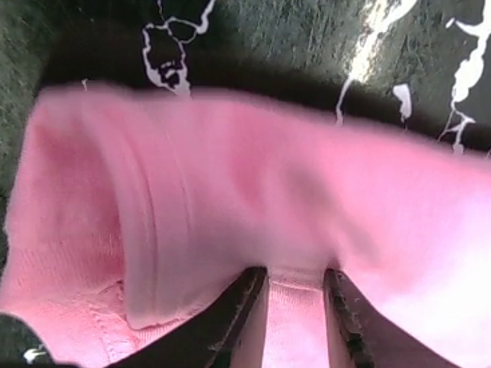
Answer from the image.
Do I correct left or right to get aligned with the pink cloth at (403, 222)? -> right
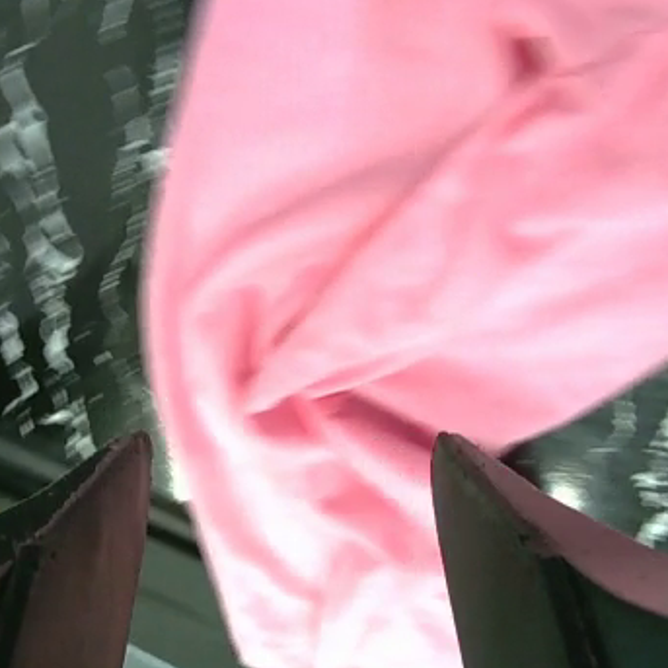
Do I correct left or right to get aligned with the pink cloth at (485, 168)? -> right
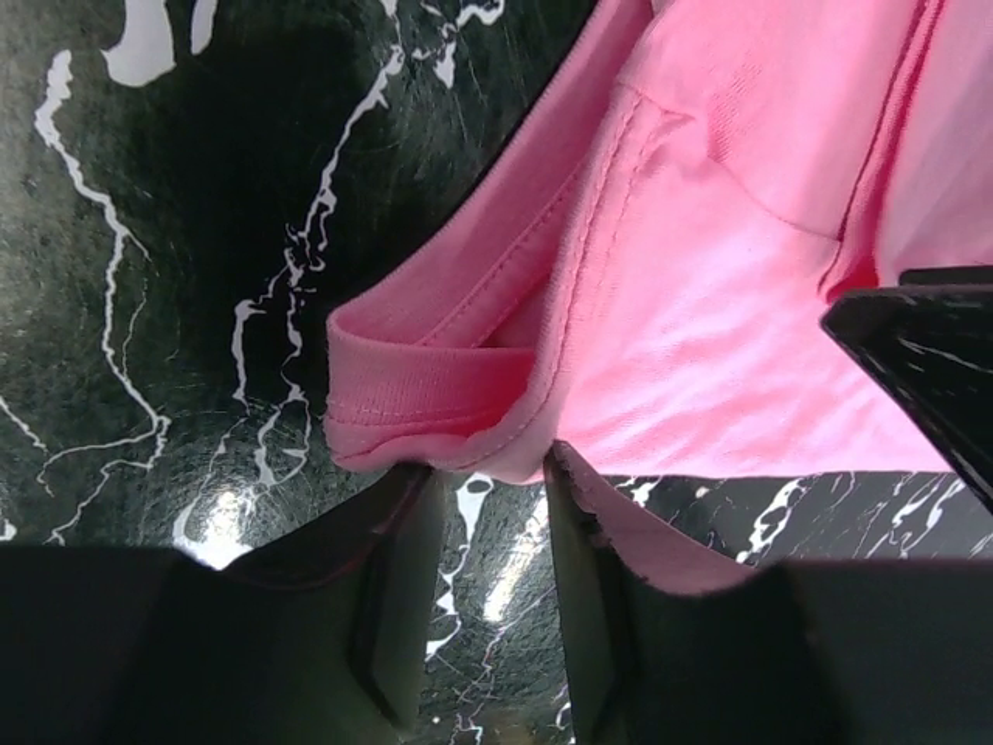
Do I correct left or right to get aligned with the pink sleeve hem at (419, 410)? -> left
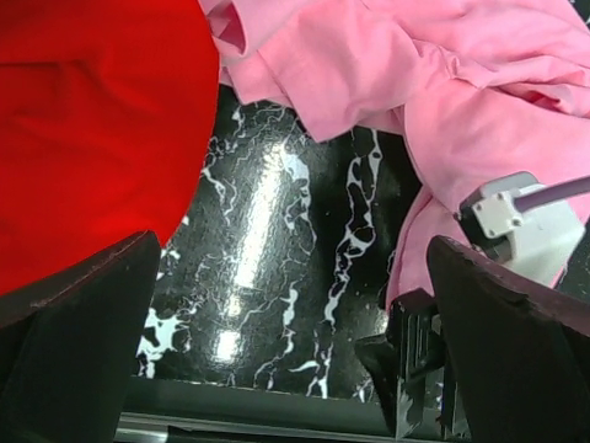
Do I correct left or right to get aligned with the red t-shirt at (27, 103)? -> left
